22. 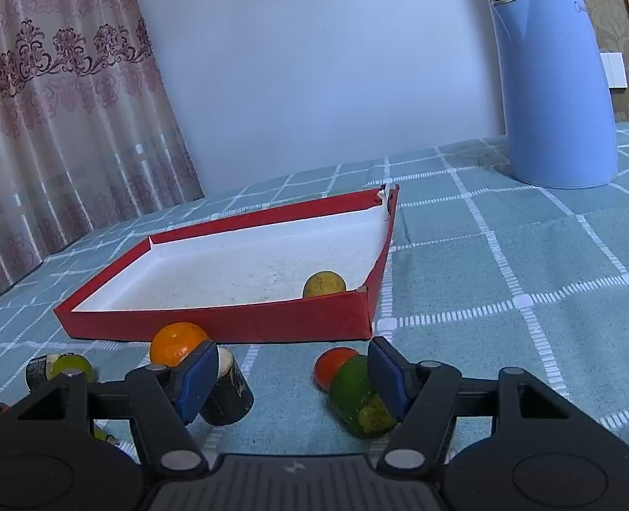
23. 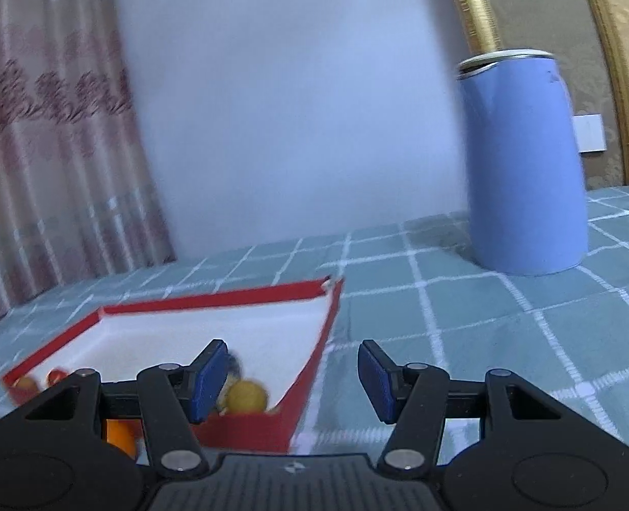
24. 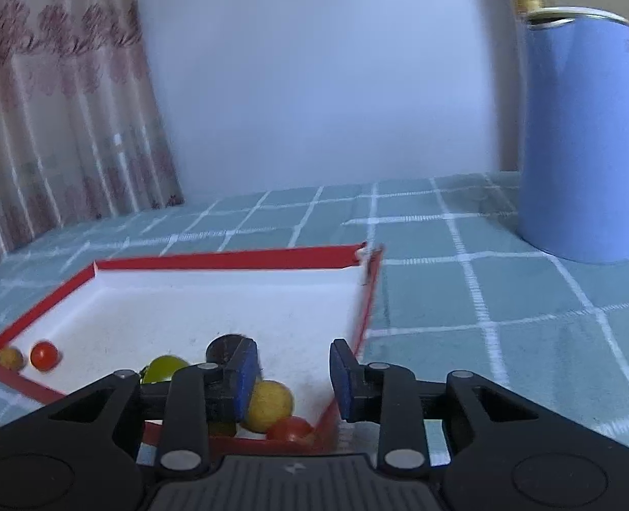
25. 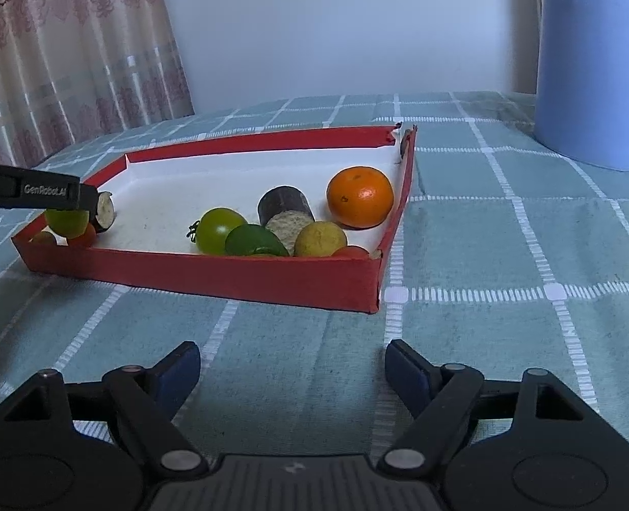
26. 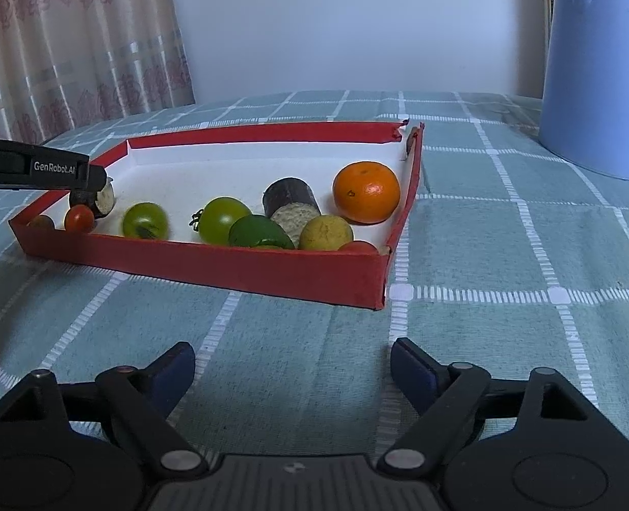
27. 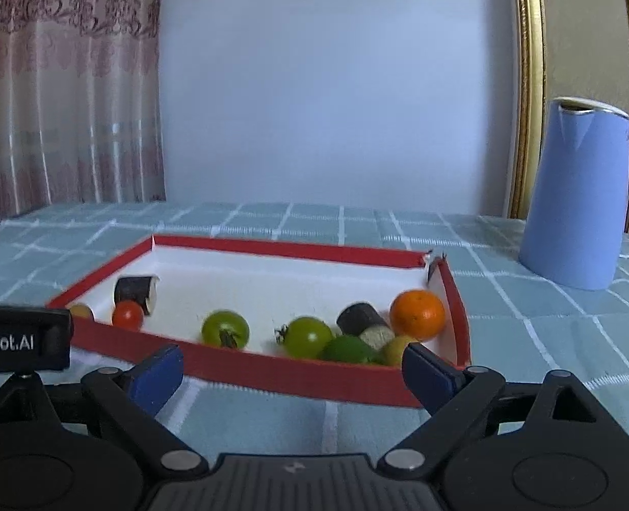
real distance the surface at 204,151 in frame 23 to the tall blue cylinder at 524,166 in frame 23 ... 114 cm
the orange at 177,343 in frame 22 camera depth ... 23 cm
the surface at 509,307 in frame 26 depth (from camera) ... 18 cm
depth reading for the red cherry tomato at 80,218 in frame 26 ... 27 cm
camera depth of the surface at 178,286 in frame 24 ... 36 cm
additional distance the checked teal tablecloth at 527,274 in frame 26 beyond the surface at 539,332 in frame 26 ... 3 cm
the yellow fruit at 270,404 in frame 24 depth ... 18 cm
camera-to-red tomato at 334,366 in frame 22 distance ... 19 cm
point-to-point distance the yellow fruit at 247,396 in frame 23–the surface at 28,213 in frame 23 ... 112 cm
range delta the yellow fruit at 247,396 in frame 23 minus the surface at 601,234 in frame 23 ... -16 cm
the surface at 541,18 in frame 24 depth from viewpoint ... 24 cm
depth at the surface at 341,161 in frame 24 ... 108 cm
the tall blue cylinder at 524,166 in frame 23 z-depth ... 33 cm
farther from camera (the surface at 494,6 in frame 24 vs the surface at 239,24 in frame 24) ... The surface at 239,24 in frame 24
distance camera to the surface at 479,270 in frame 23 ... 39 cm
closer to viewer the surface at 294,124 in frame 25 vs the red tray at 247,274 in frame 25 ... The red tray at 247,274 in frame 25
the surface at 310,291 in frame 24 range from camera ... 32 cm
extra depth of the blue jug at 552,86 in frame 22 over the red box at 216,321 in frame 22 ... 6 cm
